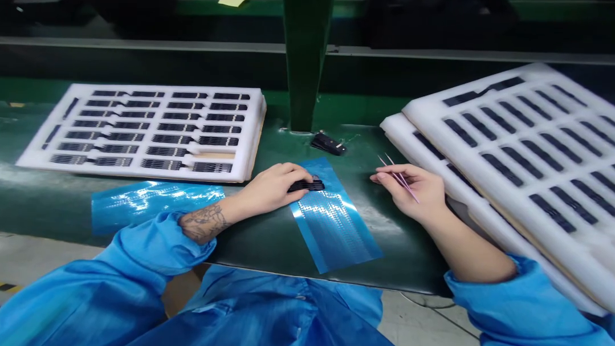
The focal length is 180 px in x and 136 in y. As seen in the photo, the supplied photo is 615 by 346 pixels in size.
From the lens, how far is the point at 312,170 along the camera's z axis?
35.8 centimetres

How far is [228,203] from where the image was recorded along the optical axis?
256mm

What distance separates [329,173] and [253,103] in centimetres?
23.7

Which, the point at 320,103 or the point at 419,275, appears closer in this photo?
the point at 419,275

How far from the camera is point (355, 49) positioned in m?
0.51

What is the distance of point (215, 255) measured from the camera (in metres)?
0.30

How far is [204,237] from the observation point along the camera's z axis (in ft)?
0.81

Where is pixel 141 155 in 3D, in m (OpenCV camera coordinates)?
(-0.300, -0.044, 0.294)

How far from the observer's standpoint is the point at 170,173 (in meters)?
0.28

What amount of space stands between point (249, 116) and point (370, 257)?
15.30 inches

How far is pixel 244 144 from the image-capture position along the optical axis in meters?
0.31

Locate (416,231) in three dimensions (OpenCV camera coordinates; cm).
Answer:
(19.0, 13.7, 33.5)

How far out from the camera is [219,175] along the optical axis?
291 mm

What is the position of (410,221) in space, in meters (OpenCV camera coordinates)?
(0.185, 0.118, 0.346)

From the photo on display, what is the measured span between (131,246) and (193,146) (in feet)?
0.71

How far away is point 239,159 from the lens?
0.30 meters

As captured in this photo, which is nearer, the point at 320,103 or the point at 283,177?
the point at 283,177

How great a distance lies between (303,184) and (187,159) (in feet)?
0.69

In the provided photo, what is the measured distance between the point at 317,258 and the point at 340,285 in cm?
18.6

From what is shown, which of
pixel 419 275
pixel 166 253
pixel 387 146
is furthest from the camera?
pixel 387 146

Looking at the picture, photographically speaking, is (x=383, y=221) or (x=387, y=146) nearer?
(x=383, y=221)

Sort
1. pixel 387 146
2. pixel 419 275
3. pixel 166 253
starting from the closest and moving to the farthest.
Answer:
pixel 166 253, pixel 419 275, pixel 387 146

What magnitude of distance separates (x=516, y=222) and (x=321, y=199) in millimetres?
271
